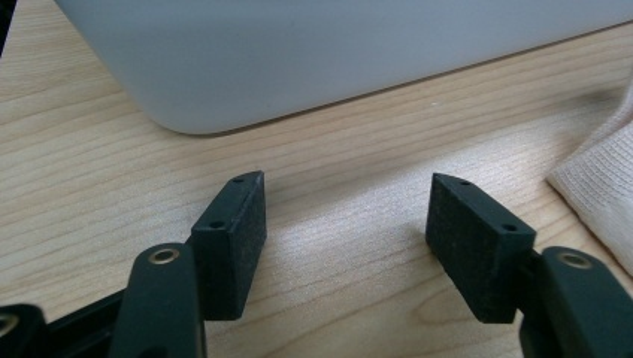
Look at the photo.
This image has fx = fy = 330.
I'd like the distance from the camera to the spot at (511,337). Reply in plain English. -> The image puts the spot at (511,337) at a depth of 3.6 inches.
Please estimate how far the spot at (281,157) lies from the spot at (559,91). Reply in plain English. -> Straight-line distance, the spot at (281,157) to the spot at (559,91): 5.0 inches.
Find the distance between the spot at (97,236) and the camera. Reply in plain English. -> The distance from the camera to the spot at (97,236) comes out to 4.3 inches.
Estimate depth: the spot at (281,157). Reply in plain English. -> Seen from the camera, the spot at (281,157) lies at a depth of 4.9 inches.
Please report the distance between the lens and the spot at (44,54). Reply in plain English. -> Seen from the camera, the spot at (44,54) lies at a depth of 6.0 inches.
